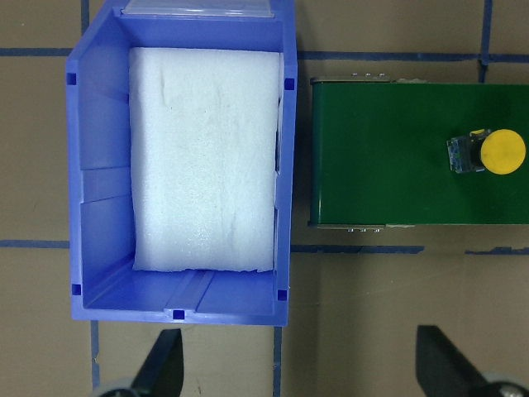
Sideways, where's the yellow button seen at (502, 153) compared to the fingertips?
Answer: Just about 188 mm to the right.
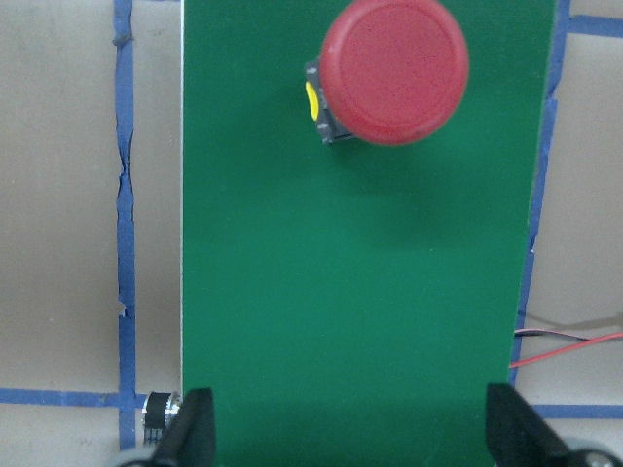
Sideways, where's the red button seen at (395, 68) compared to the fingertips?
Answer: Just about 12 mm to the right.
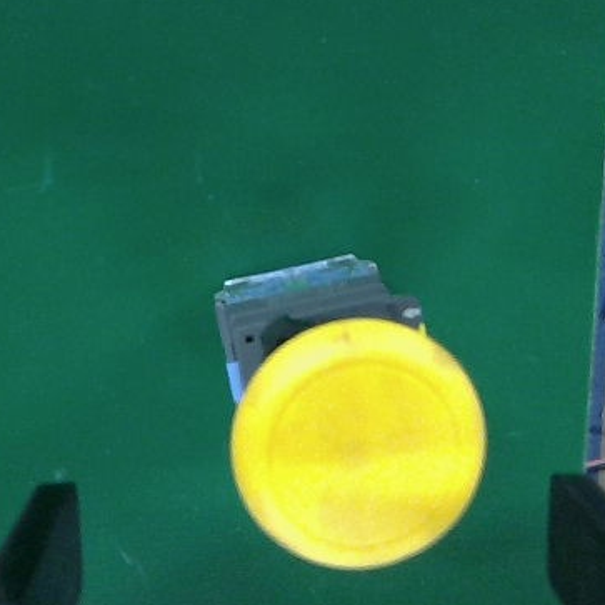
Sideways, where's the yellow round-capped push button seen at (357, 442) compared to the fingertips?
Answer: Just about 6 mm to the right.
